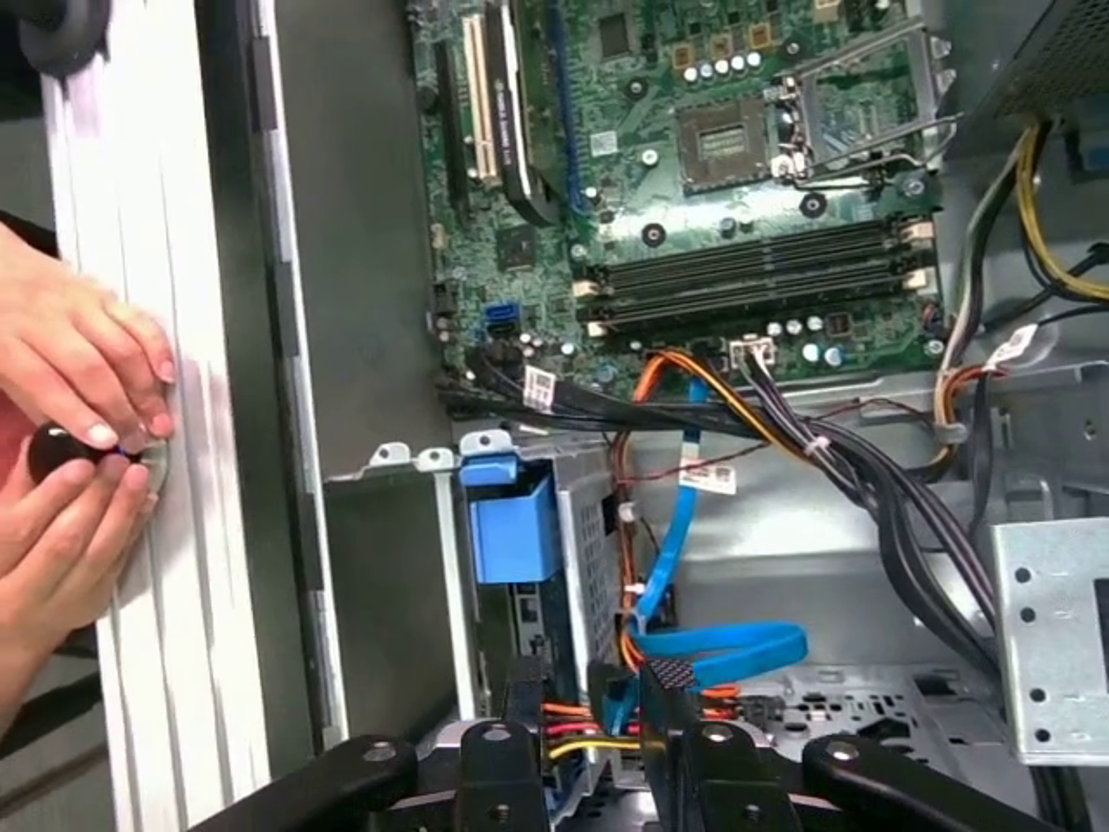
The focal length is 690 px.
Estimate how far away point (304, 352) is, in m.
0.23
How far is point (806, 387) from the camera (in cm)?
32.5
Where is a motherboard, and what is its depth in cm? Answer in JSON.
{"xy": [690, 174], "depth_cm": 33.6}
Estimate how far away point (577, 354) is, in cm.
35.0
